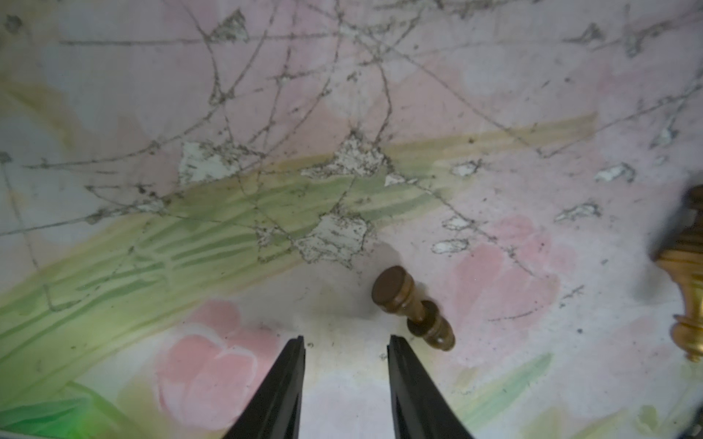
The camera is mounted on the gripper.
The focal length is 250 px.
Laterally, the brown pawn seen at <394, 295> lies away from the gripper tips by 2 centimetres to the right.
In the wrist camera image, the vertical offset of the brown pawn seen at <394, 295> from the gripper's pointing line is 2 centimetres up.
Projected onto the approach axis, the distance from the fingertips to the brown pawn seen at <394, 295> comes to 1 centimetre.
